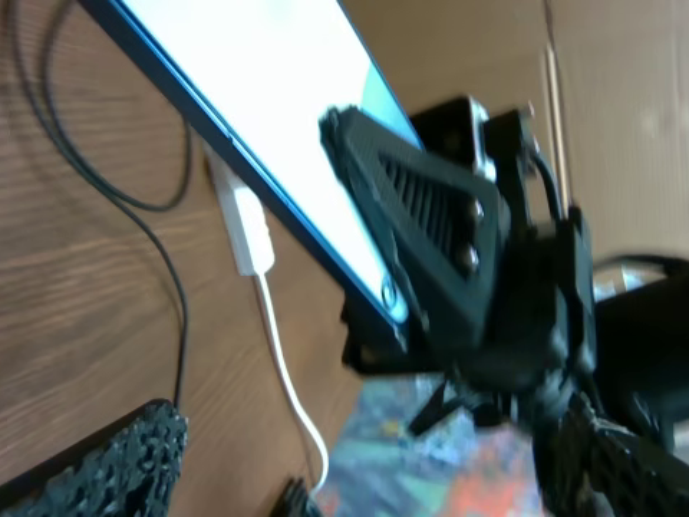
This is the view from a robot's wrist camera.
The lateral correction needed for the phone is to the left.
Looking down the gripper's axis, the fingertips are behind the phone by 4.9 centimeters.
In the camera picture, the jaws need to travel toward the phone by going up.
